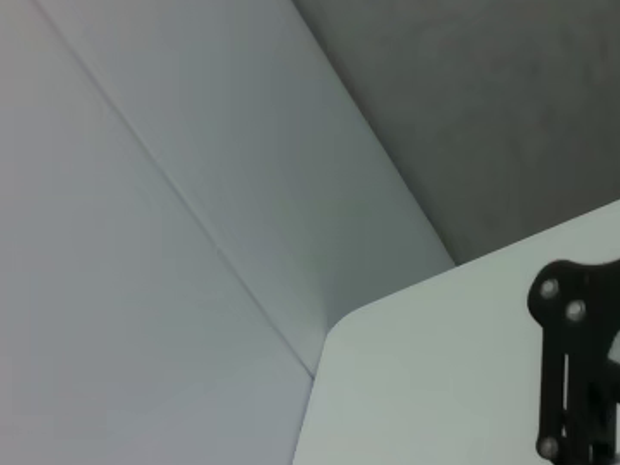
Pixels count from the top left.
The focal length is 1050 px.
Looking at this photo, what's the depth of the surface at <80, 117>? Roughly 64.9 centimetres
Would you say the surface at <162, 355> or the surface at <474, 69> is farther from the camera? The surface at <474, 69>
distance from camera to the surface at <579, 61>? Roughly 93.0 centimetres
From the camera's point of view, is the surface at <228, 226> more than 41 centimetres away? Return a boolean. True
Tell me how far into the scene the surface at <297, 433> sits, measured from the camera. Roughly 72.4 centimetres
